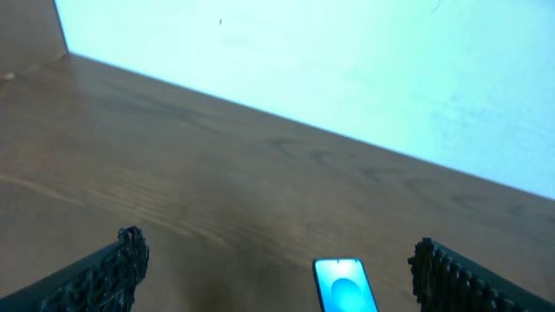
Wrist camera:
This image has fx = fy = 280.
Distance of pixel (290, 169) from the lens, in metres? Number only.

0.528

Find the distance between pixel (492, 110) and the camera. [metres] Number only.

0.553

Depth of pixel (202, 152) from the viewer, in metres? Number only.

0.510

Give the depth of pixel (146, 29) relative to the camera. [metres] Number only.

0.581

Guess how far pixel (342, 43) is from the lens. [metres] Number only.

0.527

